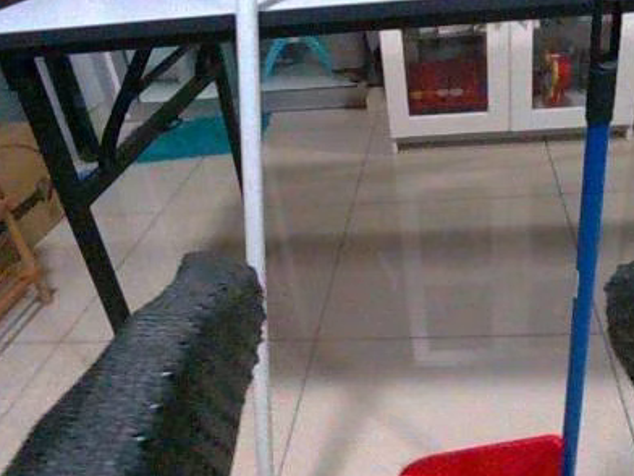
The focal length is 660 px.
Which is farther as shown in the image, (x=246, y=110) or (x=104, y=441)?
(x=246, y=110)

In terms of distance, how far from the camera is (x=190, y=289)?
91mm

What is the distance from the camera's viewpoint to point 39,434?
6.6cm

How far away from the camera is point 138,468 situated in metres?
0.06

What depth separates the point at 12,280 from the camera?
1.59 metres

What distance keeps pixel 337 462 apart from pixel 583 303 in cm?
55.5

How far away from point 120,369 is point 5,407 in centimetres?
133.9

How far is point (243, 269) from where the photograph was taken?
3.97 inches

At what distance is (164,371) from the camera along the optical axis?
7.1 centimetres

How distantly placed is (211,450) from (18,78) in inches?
32.52

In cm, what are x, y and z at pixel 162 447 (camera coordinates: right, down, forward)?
(-1.5, 2.1, 6.6)

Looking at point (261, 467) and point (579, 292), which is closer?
point (579, 292)

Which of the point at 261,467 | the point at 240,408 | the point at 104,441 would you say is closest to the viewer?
the point at 104,441

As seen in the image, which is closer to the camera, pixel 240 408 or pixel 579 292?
pixel 240 408

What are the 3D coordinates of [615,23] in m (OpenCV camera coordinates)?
(0.244, -0.176, 0.500)

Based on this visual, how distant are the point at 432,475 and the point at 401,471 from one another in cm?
4.7

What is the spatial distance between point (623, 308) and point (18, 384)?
54.54 inches

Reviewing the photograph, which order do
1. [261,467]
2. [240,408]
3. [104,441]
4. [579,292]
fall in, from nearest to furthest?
[104,441] < [240,408] < [579,292] < [261,467]

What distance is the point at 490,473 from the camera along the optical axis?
0.92 m

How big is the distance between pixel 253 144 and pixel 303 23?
5.29 inches

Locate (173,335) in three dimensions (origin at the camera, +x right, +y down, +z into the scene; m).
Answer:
(-0.016, 0.011, 0.077)

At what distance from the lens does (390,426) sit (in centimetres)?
106.9

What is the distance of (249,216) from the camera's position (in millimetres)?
702
